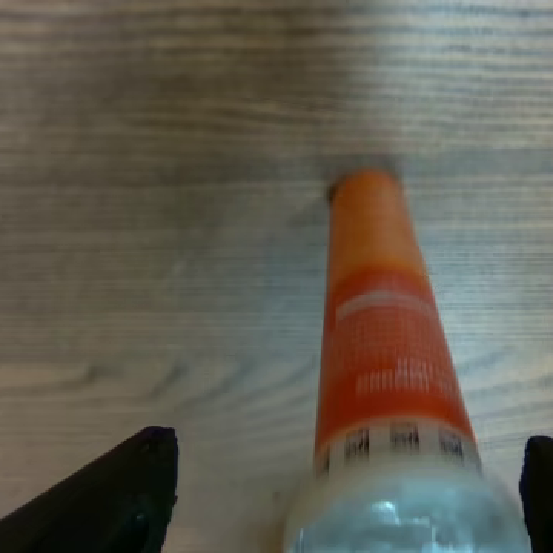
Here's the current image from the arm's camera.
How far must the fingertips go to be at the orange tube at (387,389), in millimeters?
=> 18 millimeters
